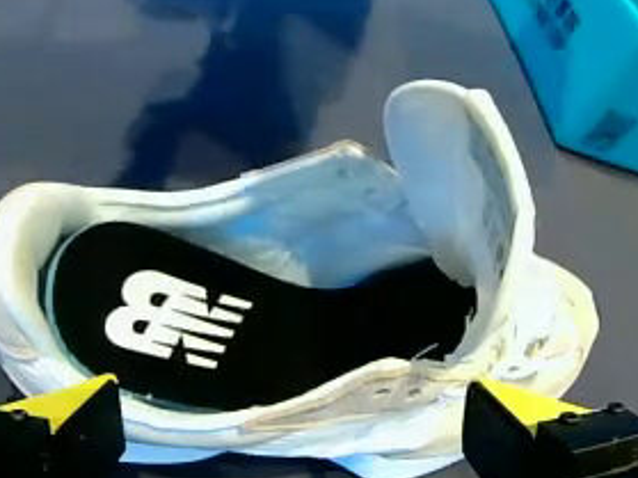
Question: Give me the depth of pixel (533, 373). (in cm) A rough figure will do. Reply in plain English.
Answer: Pixel (533, 373) is at a depth of 19 centimetres.

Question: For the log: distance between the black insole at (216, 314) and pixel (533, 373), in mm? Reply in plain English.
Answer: As the crow flies, the black insole at (216, 314) to pixel (533, 373) is 140 millimetres.

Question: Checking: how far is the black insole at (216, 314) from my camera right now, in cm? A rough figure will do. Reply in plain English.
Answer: The black insole at (216, 314) appears at a camera distance of 16 centimetres.

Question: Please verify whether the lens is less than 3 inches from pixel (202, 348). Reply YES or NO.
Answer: NO

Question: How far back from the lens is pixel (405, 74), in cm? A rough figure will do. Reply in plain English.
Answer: Along the camera's viewing axis, pixel (405, 74) is 38 centimetres out.

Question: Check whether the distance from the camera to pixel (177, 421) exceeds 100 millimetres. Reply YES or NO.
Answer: YES

